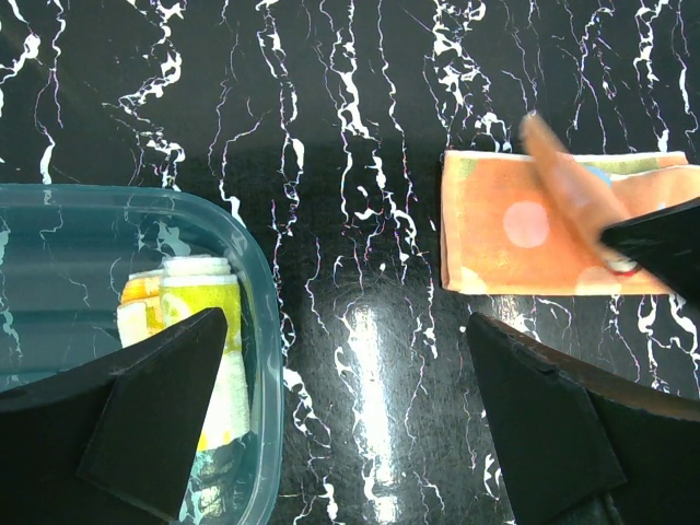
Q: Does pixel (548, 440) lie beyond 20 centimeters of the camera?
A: Nope.
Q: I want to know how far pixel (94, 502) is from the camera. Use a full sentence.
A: The camera is separated from pixel (94, 502) by 7.6 centimeters.
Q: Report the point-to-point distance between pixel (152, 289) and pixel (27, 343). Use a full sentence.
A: A string stretched from pixel (152, 289) to pixel (27, 343) would measure 10.6 centimeters.
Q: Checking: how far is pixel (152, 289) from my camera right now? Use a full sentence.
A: Pixel (152, 289) has a depth from the camera of 31.1 centimeters.
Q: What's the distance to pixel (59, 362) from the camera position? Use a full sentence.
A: Seen from the camera, pixel (59, 362) lies at a depth of 32.0 centimeters.
